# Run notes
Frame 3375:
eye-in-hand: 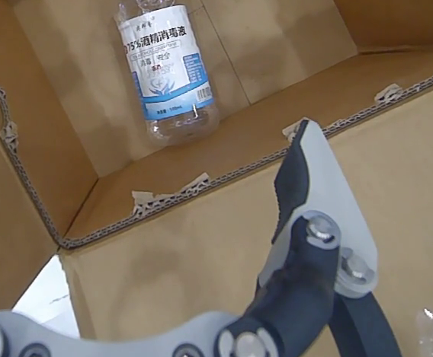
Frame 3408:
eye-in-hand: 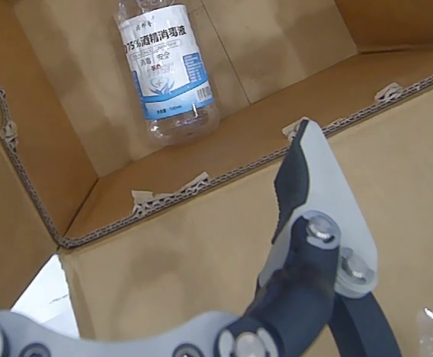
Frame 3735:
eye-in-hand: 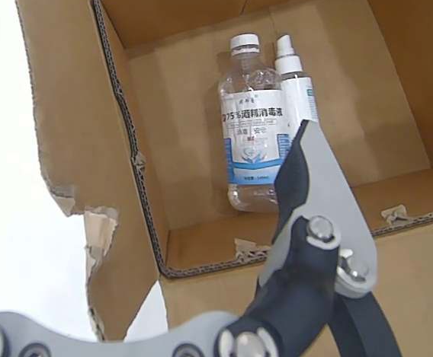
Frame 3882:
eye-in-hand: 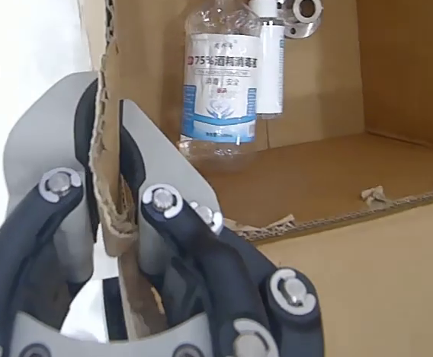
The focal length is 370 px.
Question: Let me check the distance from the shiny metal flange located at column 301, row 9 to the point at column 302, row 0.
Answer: roughly 10mm

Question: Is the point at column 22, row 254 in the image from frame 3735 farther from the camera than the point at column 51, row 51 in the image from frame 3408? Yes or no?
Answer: yes

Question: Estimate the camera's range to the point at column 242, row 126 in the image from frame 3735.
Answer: roughly 379mm

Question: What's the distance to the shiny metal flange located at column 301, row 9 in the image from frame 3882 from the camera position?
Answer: roughly 363mm

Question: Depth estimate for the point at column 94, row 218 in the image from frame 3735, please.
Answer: roughly 175mm

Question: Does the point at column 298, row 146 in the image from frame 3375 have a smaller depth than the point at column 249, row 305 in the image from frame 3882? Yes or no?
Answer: no

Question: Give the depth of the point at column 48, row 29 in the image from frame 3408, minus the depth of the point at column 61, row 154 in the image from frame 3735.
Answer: 164mm

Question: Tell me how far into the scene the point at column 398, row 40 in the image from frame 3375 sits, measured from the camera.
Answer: roughly 316mm

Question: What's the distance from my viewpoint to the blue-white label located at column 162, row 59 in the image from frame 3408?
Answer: roughly 296mm

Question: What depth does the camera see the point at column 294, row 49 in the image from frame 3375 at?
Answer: roughly 372mm

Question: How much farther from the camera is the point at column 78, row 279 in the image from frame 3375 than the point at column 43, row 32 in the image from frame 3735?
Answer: 68mm

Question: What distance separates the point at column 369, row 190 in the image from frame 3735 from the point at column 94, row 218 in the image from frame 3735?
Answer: roughly 317mm

